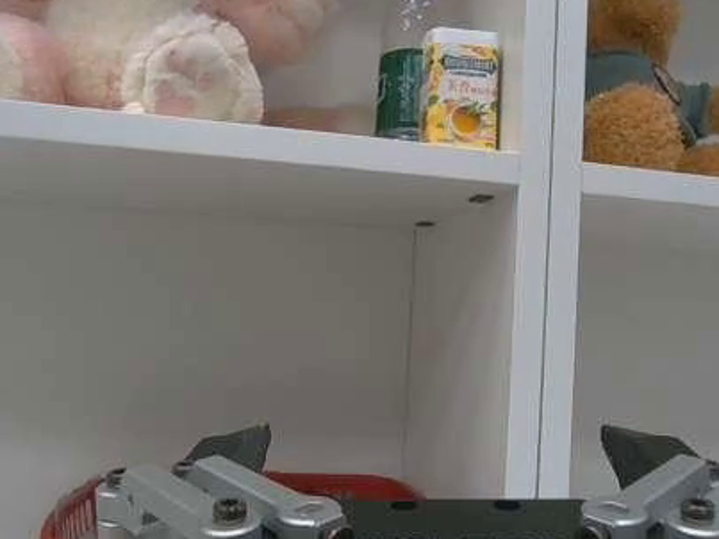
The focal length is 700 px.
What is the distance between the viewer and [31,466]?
559 mm

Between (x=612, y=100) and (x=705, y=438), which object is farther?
(x=705, y=438)

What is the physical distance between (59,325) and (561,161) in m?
0.405

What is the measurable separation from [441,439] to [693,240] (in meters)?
0.268

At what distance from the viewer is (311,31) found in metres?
0.481

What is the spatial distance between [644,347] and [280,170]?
0.434 meters

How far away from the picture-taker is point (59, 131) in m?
0.344

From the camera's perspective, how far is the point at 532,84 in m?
0.389

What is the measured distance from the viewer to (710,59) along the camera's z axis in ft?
2.233

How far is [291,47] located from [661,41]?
0.988ft

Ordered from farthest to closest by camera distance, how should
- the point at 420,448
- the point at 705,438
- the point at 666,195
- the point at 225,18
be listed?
the point at 705,438 > the point at 420,448 > the point at 225,18 > the point at 666,195

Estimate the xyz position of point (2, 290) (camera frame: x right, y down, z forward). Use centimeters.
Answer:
(-27.6, 1.6, 55.9)

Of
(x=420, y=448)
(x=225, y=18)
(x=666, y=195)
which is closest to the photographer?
(x=666, y=195)

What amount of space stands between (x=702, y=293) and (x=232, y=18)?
50.0cm

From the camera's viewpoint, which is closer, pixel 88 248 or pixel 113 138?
pixel 113 138

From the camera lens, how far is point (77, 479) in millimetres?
563

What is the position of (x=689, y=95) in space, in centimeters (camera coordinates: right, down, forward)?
(27.5, -14.5, 56.5)

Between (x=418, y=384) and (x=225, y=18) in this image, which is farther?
(x=418, y=384)

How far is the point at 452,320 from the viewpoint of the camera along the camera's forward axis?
494 millimetres

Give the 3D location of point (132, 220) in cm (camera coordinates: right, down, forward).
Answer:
(-18.1, -3.9, 57.6)

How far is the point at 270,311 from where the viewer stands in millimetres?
593

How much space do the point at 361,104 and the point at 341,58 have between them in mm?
44

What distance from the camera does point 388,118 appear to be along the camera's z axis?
480 millimetres
